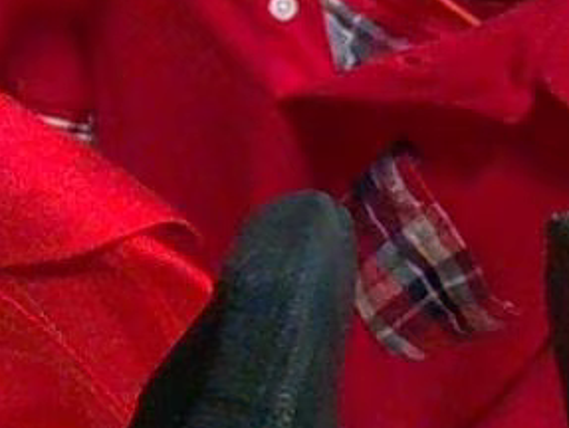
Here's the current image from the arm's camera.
[INFO] the spot at pixel (x=316, y=238) vs the spot at pixel (x=129, y=205) nearer: The spot at pixel (x=316, y=238).
[INFO] sensor-to-spot at pixel (x=490, y=161) distance: 28.0 centimetres.
[INFO] the spot at pixel (x=131, y=359) z distance from camera: 20.7 centimetres.
[INFO] the spot at pixel (x=30, y=333) depth (from camera): 20.8 centimetres.
[INFO] true distance the spot at pixel (x=30, y=333) to the spot at pixel (x=129, y=205): 4.2 centimetres.
[INFO] the spot at pixel (x=72, y=207) depth: 19.2 centimetres.
[INFO] the spot at pixel (x=80, y=183) depth from viewpoint: 19.6 centimetres.
[INFO] the spot at pixel (x=80, y=183) distance from the spot at pixel (x=72, y=207): 0.7 centimetres.
